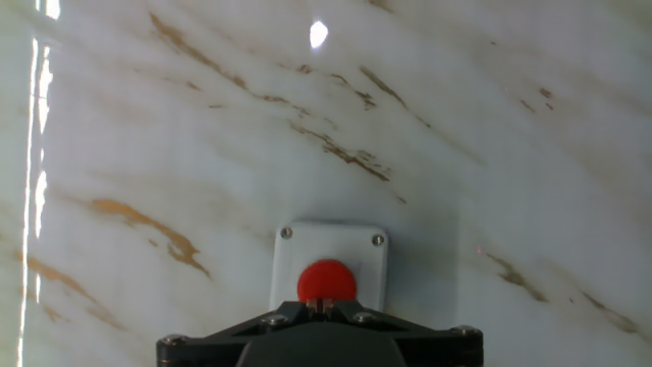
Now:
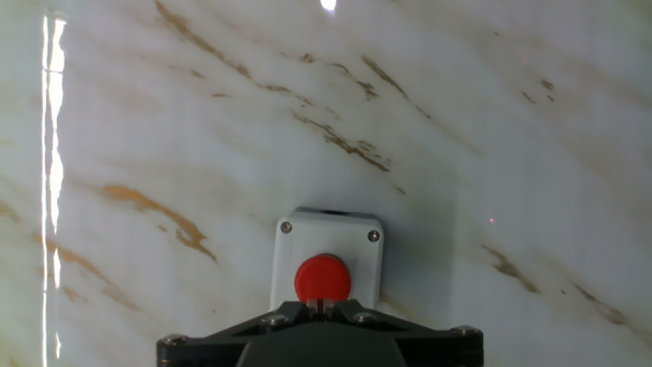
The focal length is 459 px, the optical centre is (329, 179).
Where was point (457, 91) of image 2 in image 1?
[455, 99]
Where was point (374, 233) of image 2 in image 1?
[378, 237]
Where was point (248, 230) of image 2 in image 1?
[243, 244]
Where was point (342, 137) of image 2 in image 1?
[341, 146]
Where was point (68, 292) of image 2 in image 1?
[49, 312]
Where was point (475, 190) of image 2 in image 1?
[476, 198]
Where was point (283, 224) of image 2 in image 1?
[283, 230]
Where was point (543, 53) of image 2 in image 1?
[537, 62]
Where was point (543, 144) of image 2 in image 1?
[542, 151]
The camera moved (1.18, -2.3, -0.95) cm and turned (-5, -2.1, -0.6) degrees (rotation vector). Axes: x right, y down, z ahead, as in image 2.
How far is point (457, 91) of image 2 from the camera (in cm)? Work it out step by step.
In image 1: (455, 99)
Lens distortion: small
Without the rotation = (455, 99) rotated by (5, 2.1, 0.6) degrees = (477, 57)
Disparity in y = 57 - 91 = -34 px
Pixels from centre = 57 - 179 = -122 px
Depth = (focal length * move down - pixels from centre * move ahead) / disparity = (459 * (-2.3) - (-122) * (-0.95)) / (-34) = (-1055.7 - 115.9) / (-34) = -1171.6 / (-34) = 34.5 cm
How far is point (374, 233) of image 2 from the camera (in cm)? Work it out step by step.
In image 1: (378, 237)
Lens distortion: small
Without the rotation = (378, 237) rotated by (5, 2.1, 0.6) degrees = (394, 197)
Disparity in y = 197 - 233 = -36 px
Pixels from centre = 197 - 179 = 18 px
Depth = (focal length * move down - pixels from centre * move ahead) / disparity = (459 * (-2.3) - 18 * (-0.95)) / (-36) = (-1055.7 - (-17.1)) / (-36) = -1038.6 / (-36) = 28.8 cm
